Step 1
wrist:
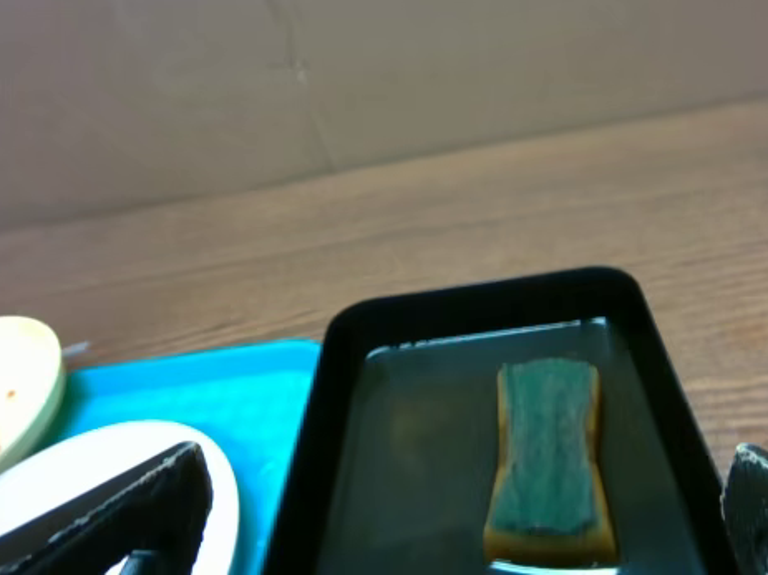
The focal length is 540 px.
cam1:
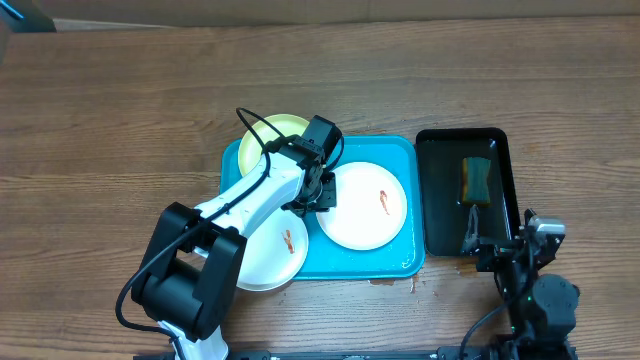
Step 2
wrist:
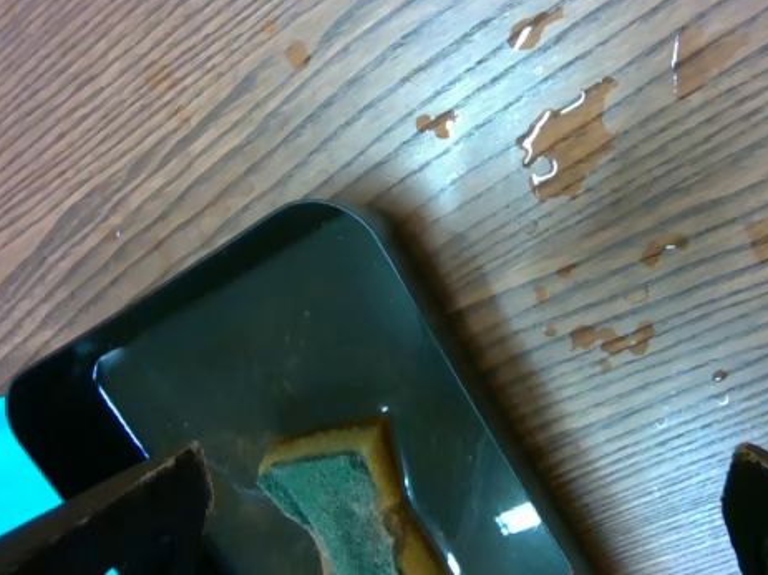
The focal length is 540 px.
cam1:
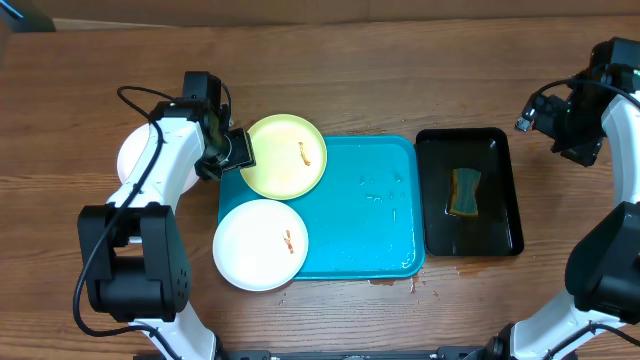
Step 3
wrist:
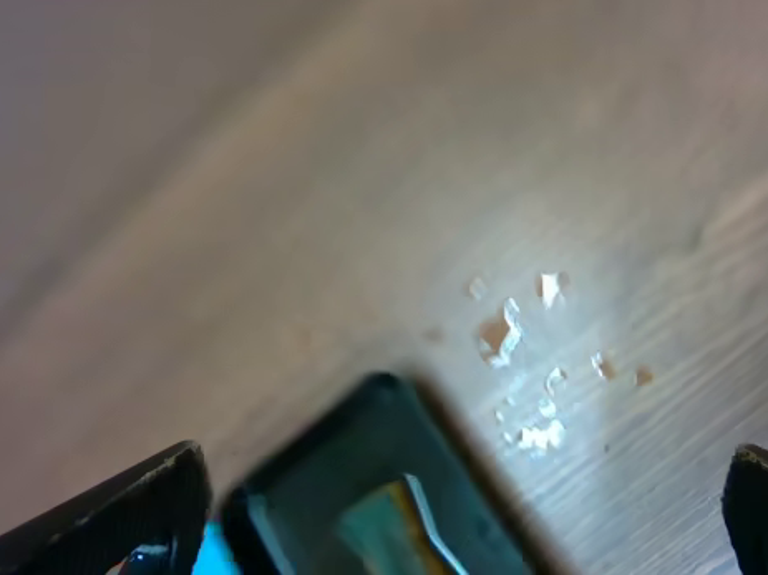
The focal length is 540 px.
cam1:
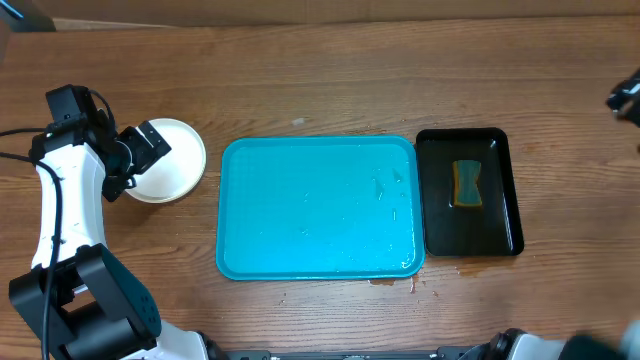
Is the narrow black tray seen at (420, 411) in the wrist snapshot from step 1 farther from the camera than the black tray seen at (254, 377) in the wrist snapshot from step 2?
Yep.
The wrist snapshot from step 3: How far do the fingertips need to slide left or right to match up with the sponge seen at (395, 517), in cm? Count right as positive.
-5.4
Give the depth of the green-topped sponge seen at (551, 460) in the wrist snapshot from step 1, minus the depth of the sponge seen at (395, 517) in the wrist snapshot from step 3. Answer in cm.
-16.5
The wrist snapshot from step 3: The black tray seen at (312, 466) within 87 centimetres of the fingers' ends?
Yep.
